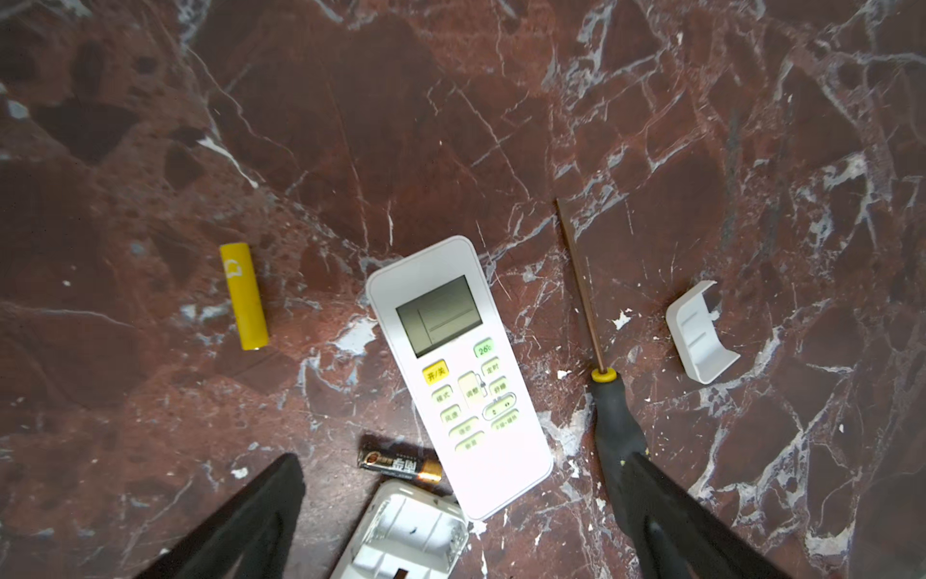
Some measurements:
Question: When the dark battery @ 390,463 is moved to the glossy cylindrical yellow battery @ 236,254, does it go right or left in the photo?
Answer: Left

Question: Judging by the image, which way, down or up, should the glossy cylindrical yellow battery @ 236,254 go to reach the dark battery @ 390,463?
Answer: Down

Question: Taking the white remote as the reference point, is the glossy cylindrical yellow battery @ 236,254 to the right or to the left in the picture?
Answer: Left

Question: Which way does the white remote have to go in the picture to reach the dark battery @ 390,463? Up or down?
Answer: Down

